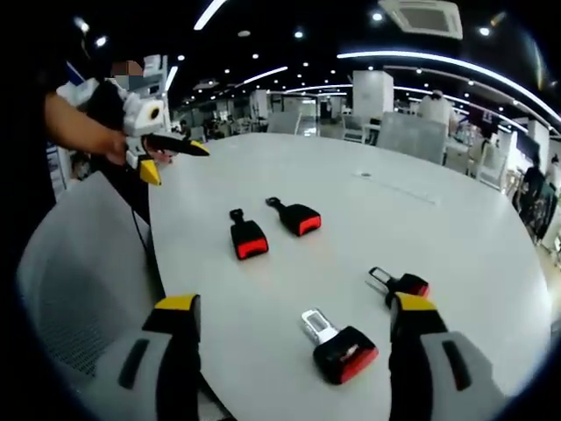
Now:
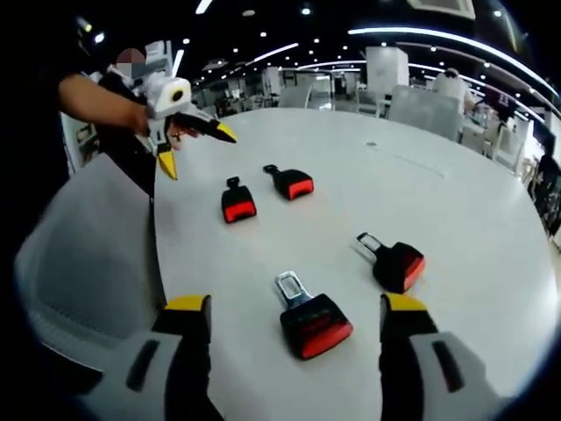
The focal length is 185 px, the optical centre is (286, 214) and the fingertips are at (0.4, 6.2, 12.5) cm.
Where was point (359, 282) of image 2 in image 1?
[375, 313]
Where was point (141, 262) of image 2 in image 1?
[145, 308]
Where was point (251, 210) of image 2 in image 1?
[263, 247]
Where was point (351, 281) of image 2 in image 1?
[369, 312]
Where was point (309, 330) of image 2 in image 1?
[345, 358]
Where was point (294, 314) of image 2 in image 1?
[329, 347]
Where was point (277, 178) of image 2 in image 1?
[283, 212]
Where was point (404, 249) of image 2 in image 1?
[411, 279]
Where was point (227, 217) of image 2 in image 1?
[239, 254]
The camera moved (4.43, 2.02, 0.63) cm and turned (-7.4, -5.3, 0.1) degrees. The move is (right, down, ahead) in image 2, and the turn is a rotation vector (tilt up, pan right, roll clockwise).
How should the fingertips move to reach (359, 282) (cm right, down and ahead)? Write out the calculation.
Same point in image 1: (375, 313)
Lens distortion: too large to triangulate
Estimated depth ~ 17.8 cm
Right of the camera ~ 7.9 cm
Down from the camera ~ 7.3 cm
Offset = (right, down, depth) - fingertips = (7.9, 7.3, 17.8) - (0.4, 6.2, 12.5) = (7.5, 1.1, 5.3) cm
Would the fingertips close on that exact spot? no
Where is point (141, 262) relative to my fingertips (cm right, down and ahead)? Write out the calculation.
Same point in image 1: (145, 308)
Lens distortion: too large to triangulate
Estimated depth ~ 21.5 cm
Right of the camera ~ -22.4 cm
Down from the camera ~ 7.4 cm
Offset = (right, down, depth) - fingertips = (-22.4, 7.4, 21.5) - (0.4, 6.2, 12.5) = (-22.8, 1.2, 9.0) cm
Would the fingertips close on that exact spot? no
